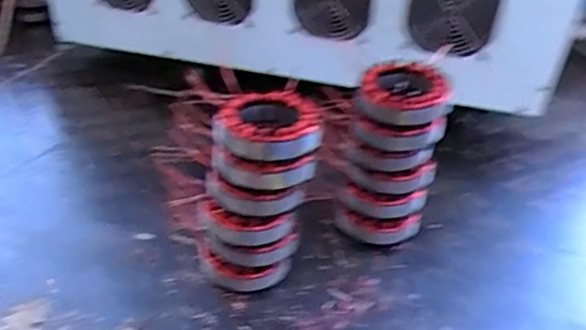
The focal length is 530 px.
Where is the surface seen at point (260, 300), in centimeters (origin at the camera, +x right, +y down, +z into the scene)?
(-3.3, 13.5, 52.6)

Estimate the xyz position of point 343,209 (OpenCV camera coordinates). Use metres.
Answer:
(0.058, 0.052, 0.624)

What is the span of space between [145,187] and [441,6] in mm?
443

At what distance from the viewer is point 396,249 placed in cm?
60.1

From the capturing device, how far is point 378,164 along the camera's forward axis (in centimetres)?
55.4

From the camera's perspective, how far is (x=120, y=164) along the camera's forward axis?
71.4 cm

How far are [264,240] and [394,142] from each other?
0.16m

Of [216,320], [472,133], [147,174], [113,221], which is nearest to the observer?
[216,320]

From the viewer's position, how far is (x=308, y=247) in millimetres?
600

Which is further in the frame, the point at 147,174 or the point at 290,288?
the point at 147,174

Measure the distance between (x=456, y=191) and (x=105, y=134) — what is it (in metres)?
0.50

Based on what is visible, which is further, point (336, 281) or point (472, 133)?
point (472, 133)

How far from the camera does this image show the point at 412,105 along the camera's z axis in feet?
1.66

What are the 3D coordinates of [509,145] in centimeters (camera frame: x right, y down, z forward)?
(31.2, -2.7, 79.6)

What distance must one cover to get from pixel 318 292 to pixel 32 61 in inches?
29.17

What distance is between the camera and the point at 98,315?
49.5 centimetres

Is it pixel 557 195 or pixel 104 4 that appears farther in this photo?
pixel 104 4

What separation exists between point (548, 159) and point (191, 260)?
520 mm

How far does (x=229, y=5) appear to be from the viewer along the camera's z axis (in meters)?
0.81

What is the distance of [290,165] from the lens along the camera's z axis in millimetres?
449

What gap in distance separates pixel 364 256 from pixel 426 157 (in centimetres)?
12.8

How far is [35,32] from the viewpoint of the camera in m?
1.13

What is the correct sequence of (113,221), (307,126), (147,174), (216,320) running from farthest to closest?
(147,174) > (113,221) > (216,320) > (307,126)
